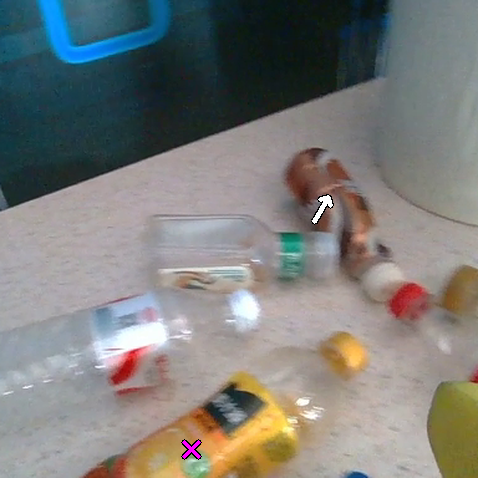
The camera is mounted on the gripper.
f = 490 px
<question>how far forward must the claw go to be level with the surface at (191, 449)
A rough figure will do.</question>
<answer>12cm</answer>
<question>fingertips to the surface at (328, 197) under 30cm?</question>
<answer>no</answer>
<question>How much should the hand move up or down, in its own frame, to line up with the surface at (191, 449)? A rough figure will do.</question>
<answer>16cm down</answer>
